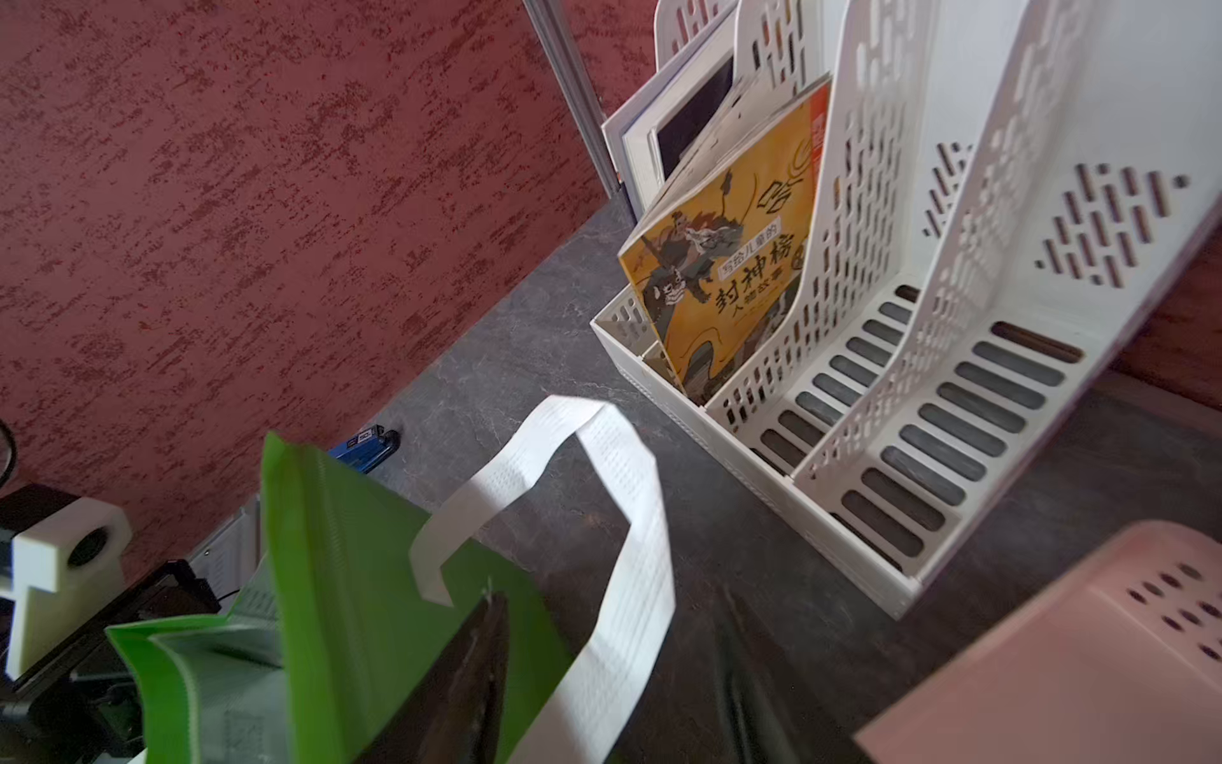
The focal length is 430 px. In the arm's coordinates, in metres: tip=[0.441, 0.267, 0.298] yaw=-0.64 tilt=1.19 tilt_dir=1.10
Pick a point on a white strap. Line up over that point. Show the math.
White strap: pixel (583, 717)
Going straight down, the gripper lands at: (770, 715)
Offset right in the image ≈ -0.033 m
Offset up in the image ≈ -0.012 m
Image right, in the arm's axes = (cos(yaw), sin(yaw)) = (cos(-0.64), sin(-0.64)) = (0.802, -0.597)
Image up, in the arm's axes = (-sin(yaw), cos(yaw)) = (0.597, 0.802)
Move = offset right · image right + offset up · image up = -0.033 · (0.802, -0.597) + (-0.012) · (0.597, 0.802) = (-0.034, 0.010) m
Goal = tip + move = (0.441, 0.267) + (-0.034, 0.010) = (0.407, 0.277) m
Length of the move = √((-0.034)² + 0.010²) = 0.035 m
Lined up to begin with (within 0.02 m)? 0.035 ≥ 0.02, so no
